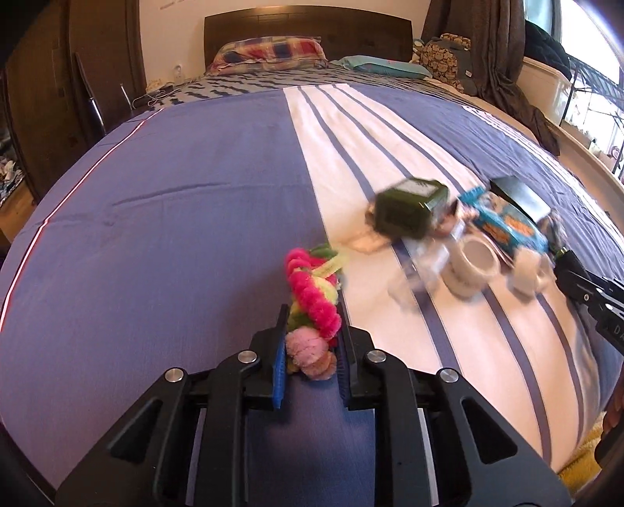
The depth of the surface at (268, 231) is 6.6 in.
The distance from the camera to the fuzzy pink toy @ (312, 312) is 3.8 in.
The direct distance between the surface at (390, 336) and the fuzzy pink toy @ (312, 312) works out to 2.0 in.
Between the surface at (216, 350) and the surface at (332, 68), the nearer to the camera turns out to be the surface at (216, 350).
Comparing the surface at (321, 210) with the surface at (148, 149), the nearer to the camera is the surface at (321, 210).
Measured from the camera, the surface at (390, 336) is 4.6 in away.
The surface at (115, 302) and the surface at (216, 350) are 3.6 in apart.
